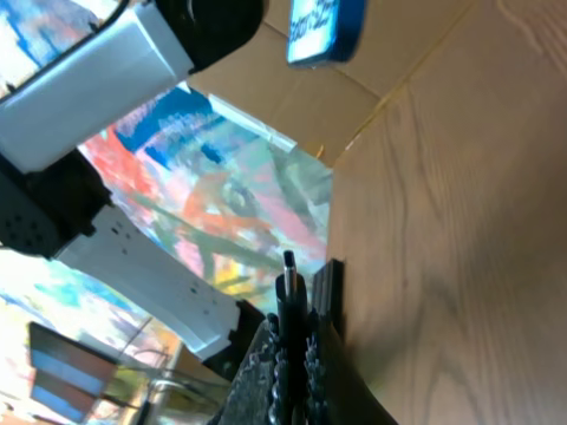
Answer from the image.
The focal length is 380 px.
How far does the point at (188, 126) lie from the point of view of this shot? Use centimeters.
The point at (188, 126) sits about 96.2 centimeters away.

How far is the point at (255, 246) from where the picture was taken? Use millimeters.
Somewhere near 1217 millimeters.

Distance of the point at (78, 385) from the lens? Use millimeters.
Roughly 1779 millimeters.

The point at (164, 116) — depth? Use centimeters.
Approximately 95.0 centimeters.

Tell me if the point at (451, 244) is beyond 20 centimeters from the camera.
Yes.

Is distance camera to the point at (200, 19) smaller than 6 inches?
No.

